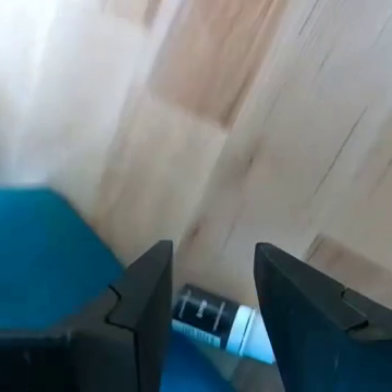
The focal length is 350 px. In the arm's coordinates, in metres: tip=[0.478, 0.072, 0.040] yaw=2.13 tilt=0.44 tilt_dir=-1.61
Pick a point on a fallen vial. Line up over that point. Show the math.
Fallen vial: pixel (212, 319)
Where the gripper would land: (239, 241)
Offset right in the image ≈ -0.007 m
Offset up in the image ≈ -0.029 m
Image right, in the arm's axes = (cos(yaw), sin(yaw)) = (cos(2.13), sin(2.13)) = (-0.531, 0.848)
Image up, in the arm's axes = (-sin(yaw), cos(yaw)) = (-0.848, -0.531)
Move = offset right * image right + offset up * image up = -0.007 * (-0.531, 0.848) + (-0.029) * (-0.848, -0.531) = (0.028, 0.009) m
Goal = tip + move = (0.478, 0.072) + (0.028, 0.009) = (0.506, 0.081) m
Length of the move = sqrt(0.028^2 + 0.009^2) = 0.029 m
Lined up to begin with (within 0.02 m)? 0.029 >= 0.02, so no
